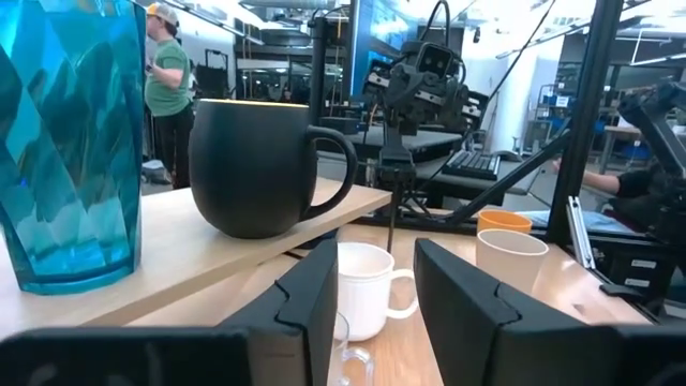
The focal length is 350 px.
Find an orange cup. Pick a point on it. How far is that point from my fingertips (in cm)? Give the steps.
Where the fingertips would meet: at (377, 258), depth ~ 11.0 cm
Orange cup: at (518, 223), depth ~ 56.1 cm
Forward = object depth - fingertip depth = 56.1 - 11.0 = 45.1 cm
Right of the fingertips ~ 27.0 cm
Down from the fingertips ~ 2.3 cm
Total distance = sqrt(forward**2 + right**2 + down**2) = sqrt(45.1**2 + 27.0**2 + 2.3**2) = 52.6 cm
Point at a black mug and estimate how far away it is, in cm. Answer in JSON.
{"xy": [253, 137], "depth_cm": 24.2}
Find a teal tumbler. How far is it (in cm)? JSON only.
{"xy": [72, 41], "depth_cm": 16.4}
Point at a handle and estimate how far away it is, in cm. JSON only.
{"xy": [317, 133], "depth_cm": 27.1}
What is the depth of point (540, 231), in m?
0.773
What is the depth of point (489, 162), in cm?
120.0
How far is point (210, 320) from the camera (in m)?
0.420
